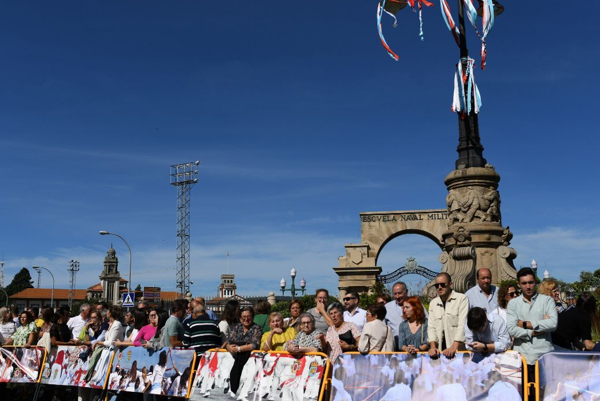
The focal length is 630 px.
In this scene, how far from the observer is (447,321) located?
23.5ft

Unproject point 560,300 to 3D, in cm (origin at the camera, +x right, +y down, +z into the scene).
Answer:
(426, 163, 1011)

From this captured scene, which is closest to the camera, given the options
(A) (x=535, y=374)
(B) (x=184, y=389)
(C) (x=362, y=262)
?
(A) (x=535, y=374)

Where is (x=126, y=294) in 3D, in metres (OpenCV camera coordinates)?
(-6.88, 3.74, 24.96)

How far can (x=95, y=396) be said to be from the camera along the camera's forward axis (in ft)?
34.7

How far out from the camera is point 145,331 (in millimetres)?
10147

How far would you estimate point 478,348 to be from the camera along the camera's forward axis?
648cm

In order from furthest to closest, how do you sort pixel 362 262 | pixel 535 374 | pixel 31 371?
pixel 362 262 → pixel 31 371 → pixel 535 374

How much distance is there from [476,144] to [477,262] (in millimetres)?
3149

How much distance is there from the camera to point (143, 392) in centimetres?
910

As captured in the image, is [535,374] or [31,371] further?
[31,371]

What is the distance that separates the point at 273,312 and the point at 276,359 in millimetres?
958

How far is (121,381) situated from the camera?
9.58 metres

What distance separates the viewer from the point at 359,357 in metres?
7.06

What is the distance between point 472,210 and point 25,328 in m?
10.6

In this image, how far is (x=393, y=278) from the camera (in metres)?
39.6

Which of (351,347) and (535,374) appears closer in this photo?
(535,374)

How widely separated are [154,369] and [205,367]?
1.08m

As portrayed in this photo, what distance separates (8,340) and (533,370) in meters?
10.0

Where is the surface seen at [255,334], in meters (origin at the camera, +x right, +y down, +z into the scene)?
(-0.59, 1.80, 8.44)

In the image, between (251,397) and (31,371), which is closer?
(251,397)

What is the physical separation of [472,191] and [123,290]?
65.9 meters

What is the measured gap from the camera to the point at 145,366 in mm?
9303
